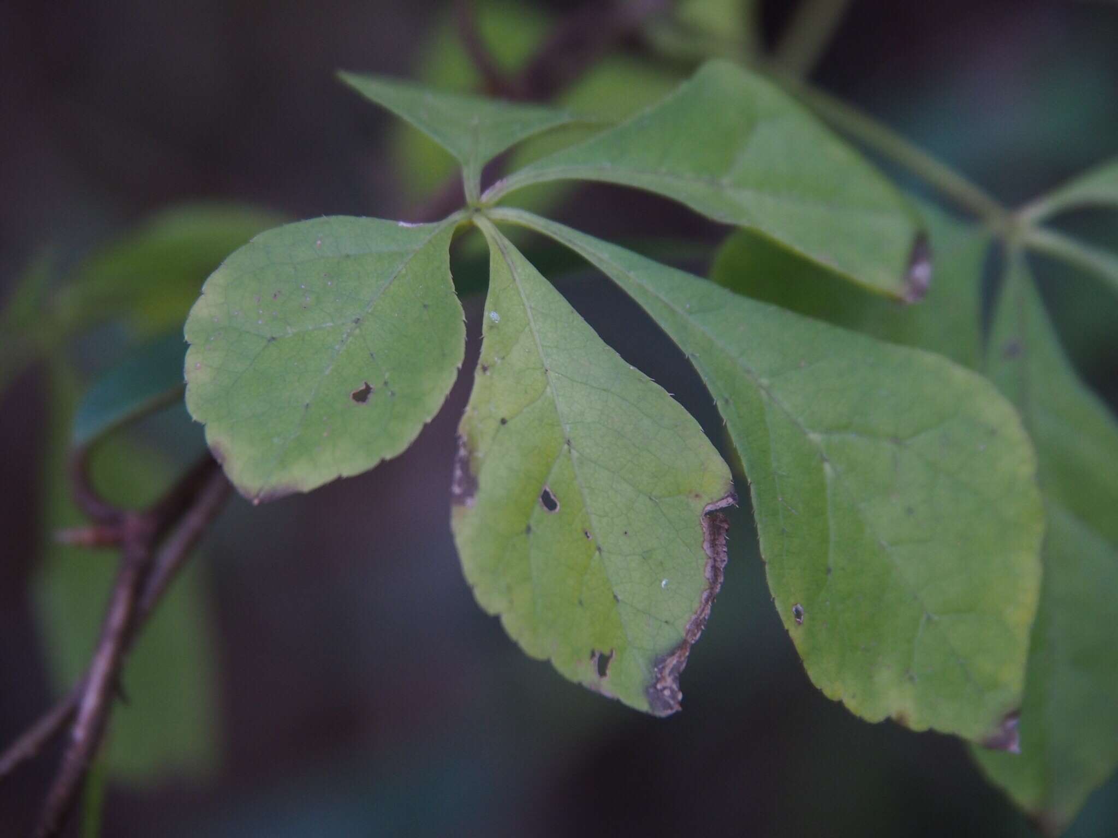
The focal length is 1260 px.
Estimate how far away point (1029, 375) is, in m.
0.107
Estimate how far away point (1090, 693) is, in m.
0.101
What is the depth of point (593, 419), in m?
0.081
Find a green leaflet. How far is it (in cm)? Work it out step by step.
Position in the image: (866, 501)
Edge pixels: (512, 210), (1017, 706)
Apparent size = √((1017 - 512)² + (706 - 210)²) = 708 px
True size ≈ 4.9 cm
Distance from the camera = focal length × true size / apparent size = 1260 × 4.9 / 708 = 8.7 cm
